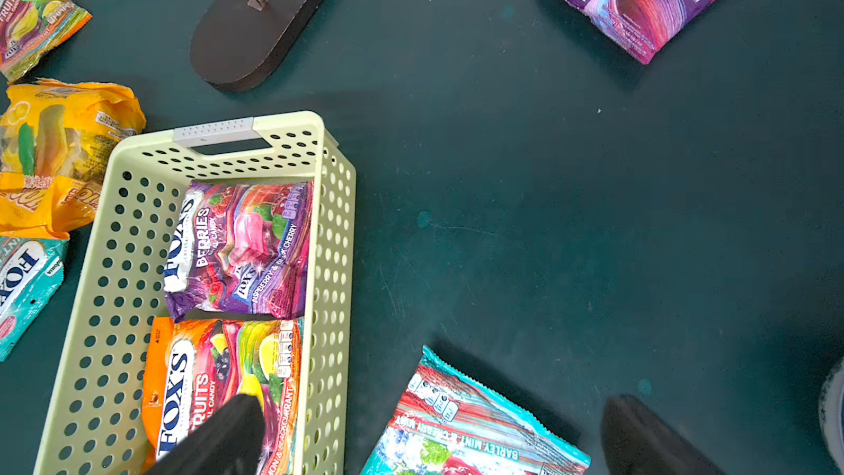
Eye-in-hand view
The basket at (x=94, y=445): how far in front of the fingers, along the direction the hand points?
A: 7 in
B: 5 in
B

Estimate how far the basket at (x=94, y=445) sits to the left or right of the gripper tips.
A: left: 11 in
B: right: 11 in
A

